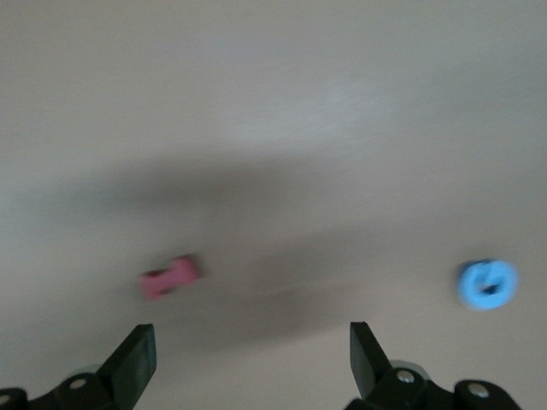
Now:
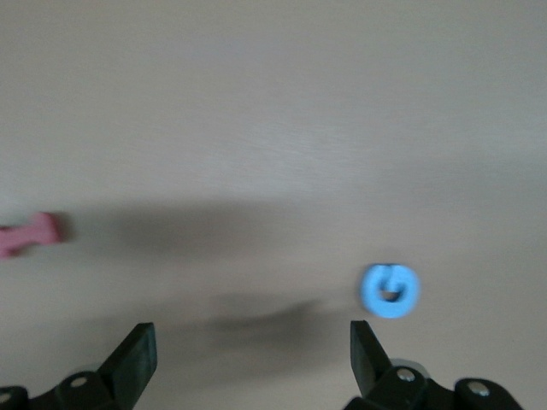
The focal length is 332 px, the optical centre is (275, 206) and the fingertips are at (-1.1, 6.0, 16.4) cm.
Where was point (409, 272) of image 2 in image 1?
[508, 266]
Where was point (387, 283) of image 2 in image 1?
[486, 278]
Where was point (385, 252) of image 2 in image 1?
[481, 248]
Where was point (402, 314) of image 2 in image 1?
[500, 304]
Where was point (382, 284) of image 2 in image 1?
[480, 279]
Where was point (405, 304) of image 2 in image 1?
[504, 295]
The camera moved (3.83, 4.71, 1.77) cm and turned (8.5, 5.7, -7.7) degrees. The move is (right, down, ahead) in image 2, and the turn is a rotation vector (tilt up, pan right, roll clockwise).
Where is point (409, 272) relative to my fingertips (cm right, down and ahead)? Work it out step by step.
Same point in image 1: (508, 266)
Lens distortion: small
With the camera's turn undone = (508, 266) rotated by (-8.5, -5.7, 7.7) degrees = (458, 342)
Disparity in y = 342 - 272 = 70 px
Pixels from centre = 342 - 206 = 136 px
Depth = (focal length × move down - pixels from centre × move ahead) / disparity = (332 × 4.71 - 136 × 1.77) / 70 = (1563.72 - 240.72) / 70 = 1323 / 70 = 18.9 cm
Right of the camera = (x - centre x) × depth / focal length = (409 - 275) × 18.9 / 332 = 7.6 cm
Down from the camera = (y - centre y) × depth / focal length = (272 - 206) × 18.9 / 332 = 3.8 cm
From the fingertips = (right, down, depth) - fingertips = (7.6, 3.8, 18.9) - (-1.1, 6.0, 16.4) = (8.7, -2.2, 2.5) cm
Between the fingers? no
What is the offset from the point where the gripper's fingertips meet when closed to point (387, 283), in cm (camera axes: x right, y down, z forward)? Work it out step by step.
Same point in image 1: (486, 278)
Lens distortion: small
With the camera's turn undone = (486, 278) rotated by (-8.5, -5.7, 7.7) degrees = (437, 352)
Disparity in y = 352 - 283 = 69 px
Pixels from centre = 352 - 206 = 146 px
Depth = (focal length × move down - pixels from centre × move ahead) / disparity = (332 × 4.71 - 146 × 1.77) / 69 = (1563.72 - 258.42) / 69 = 1305.3 / 69 = 18.9 cm
Right of the camera = (x - centre x) × depth / focal length = (387 - 275) × 18.9 / 332 = 6.4 cm
Down from the camera = (y - centre y) × depth / focal length = (283 - 206) × 18.9 / 332 = 4.4 cm
From the fingertips = (right, down, depth) - fingertips = (6.4, 4.4, 18.9) - (-1.1, 6.0, 16.4) = (7.5, -1.6, 2.5) cm
Between the fingers? no
